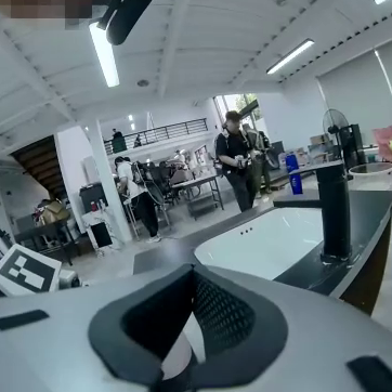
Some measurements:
The distance between the lens and the spot at [294, 116] is 405 centimeters.
Relative to the camera, the black faucet at pixel [334, 213] sits at a depth of 23 centimeters.
The spot at [78, 174] is at a depth of 347 centimeters.
In this image, the depth of the basin at pixel [272, 239] is roughly 54 centimeters.
